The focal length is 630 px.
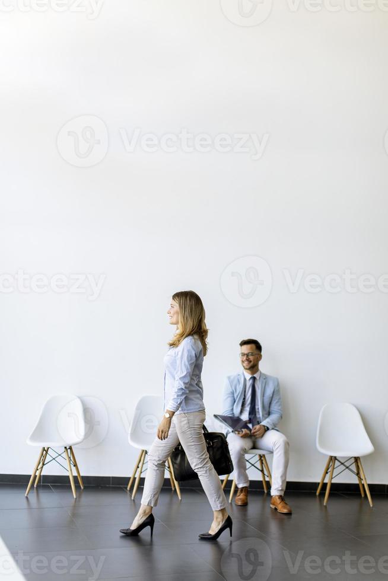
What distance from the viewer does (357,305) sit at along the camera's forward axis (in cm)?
591

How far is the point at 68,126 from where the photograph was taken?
19.8ft

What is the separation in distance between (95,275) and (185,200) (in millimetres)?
1122

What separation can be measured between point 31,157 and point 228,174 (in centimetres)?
190

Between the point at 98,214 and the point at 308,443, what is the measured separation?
2.92m

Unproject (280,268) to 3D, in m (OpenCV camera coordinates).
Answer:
(0.81, -0.20, 5.93)

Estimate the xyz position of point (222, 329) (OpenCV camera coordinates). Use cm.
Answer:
(26, 37, 591)

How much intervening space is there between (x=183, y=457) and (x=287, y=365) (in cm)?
218

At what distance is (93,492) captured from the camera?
5.49 metres

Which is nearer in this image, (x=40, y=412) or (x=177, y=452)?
(x=177, y=452)

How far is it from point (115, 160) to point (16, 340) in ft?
6.42

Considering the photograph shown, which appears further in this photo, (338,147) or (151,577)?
(338,147)

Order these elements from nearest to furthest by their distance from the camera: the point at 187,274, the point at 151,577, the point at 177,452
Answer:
the point at 151,577
the point at 177,452
the point at 187,274

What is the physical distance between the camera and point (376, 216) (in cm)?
596

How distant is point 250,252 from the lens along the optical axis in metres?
5.92

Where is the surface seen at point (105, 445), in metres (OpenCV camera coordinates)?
(-0.82, 1.45, 5.86)

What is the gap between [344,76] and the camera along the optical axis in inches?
237

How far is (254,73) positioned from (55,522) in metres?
4.33

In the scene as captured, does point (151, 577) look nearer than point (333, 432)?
Yes

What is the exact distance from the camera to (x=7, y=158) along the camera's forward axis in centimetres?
604

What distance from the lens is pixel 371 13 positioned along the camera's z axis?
608cm

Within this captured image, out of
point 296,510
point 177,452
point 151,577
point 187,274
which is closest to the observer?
point 151,577

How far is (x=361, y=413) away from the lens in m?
5.83
